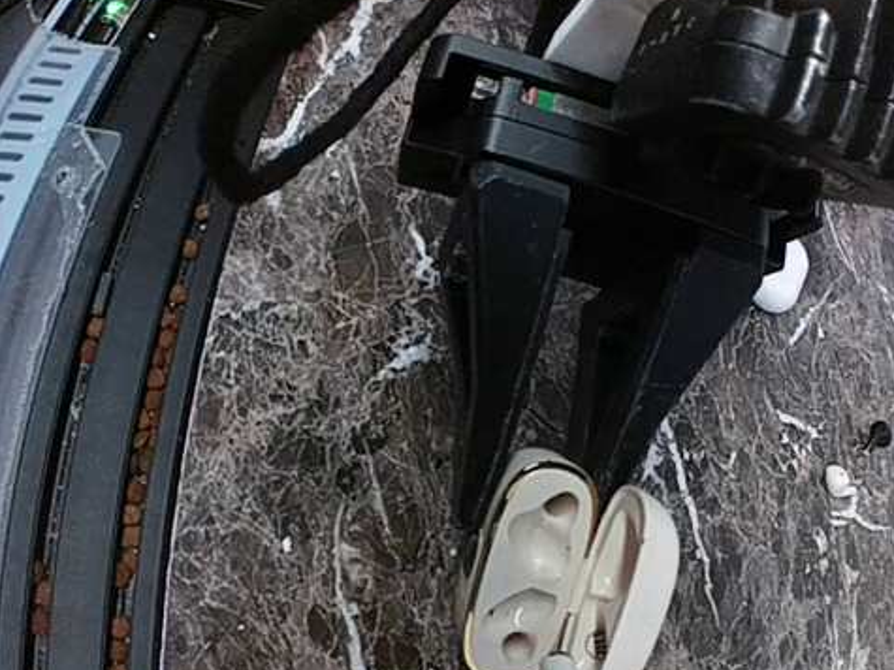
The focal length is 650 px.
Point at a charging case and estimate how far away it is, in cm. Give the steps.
Location: (561, 582)
Edge pixels: (477, 552), (664, 614)
Span in pixels = √((664 - 477)² + (614 - 552)²) = 197 px
Physical span ≈ 4.3 cm
Depth = focal length × physical span / span in pixels = 650 × 4.3 / 197 = 14.2 cm
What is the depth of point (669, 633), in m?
0.279
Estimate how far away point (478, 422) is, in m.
0.138
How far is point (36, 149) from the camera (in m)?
0.198
